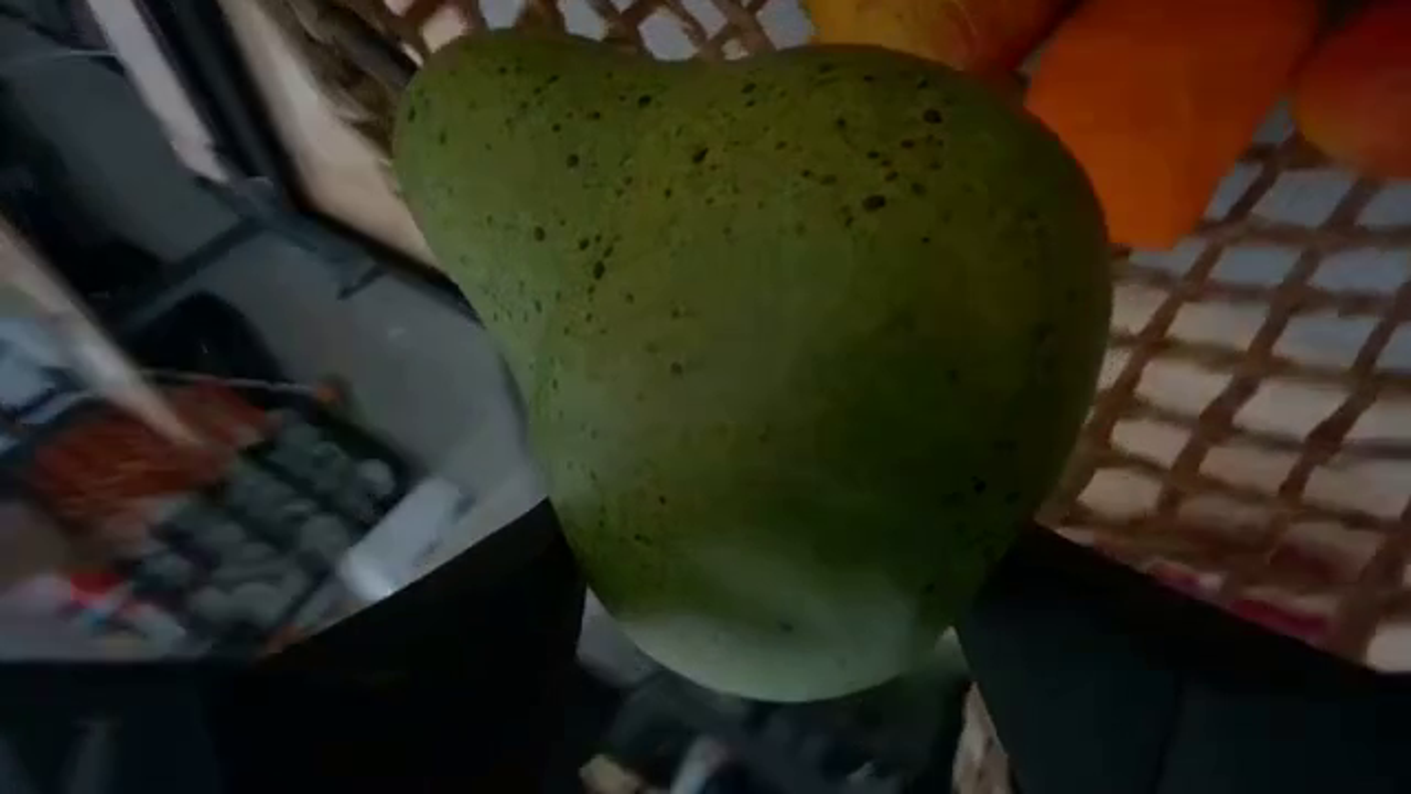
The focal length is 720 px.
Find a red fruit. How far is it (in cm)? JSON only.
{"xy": [1354, 80], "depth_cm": 16.2}
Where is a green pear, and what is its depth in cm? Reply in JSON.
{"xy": [772, 243], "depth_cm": 6.9}
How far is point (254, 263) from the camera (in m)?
3.156
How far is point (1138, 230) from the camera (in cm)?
19.6
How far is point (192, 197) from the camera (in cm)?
296.1
